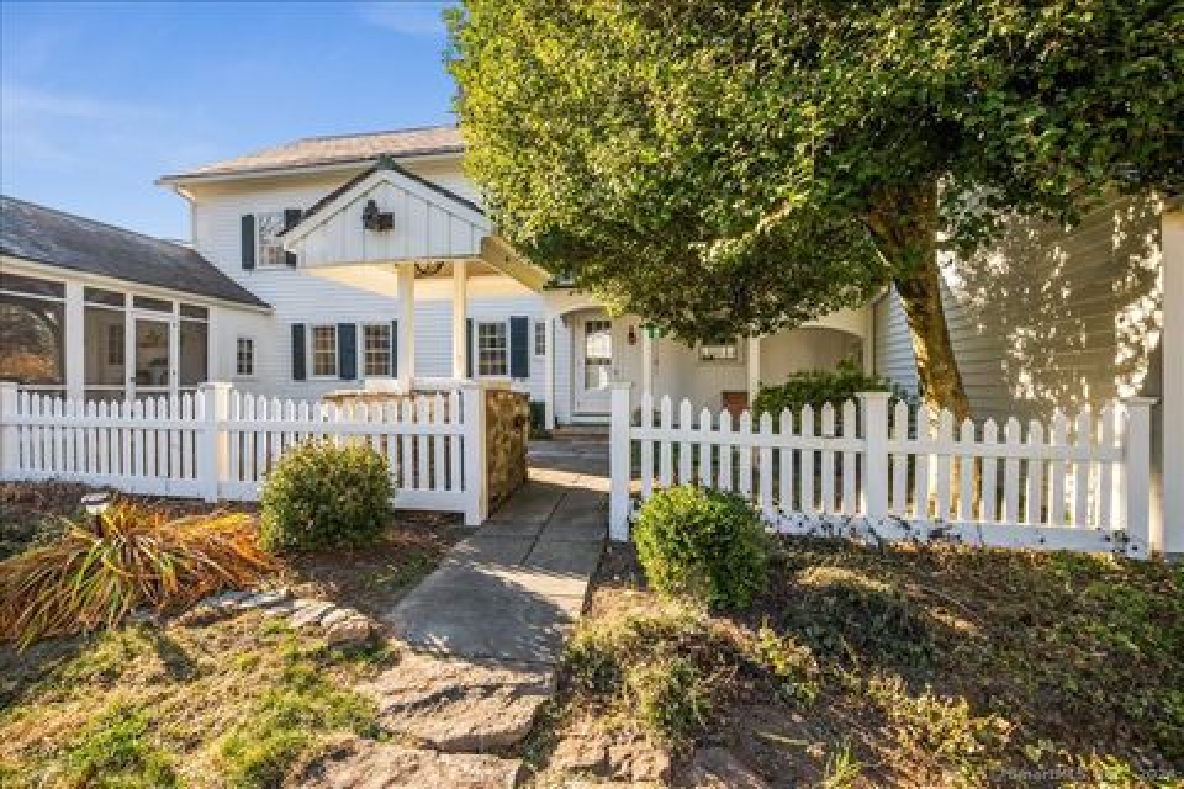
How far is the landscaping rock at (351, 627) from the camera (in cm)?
344.3
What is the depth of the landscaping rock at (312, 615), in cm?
367.0
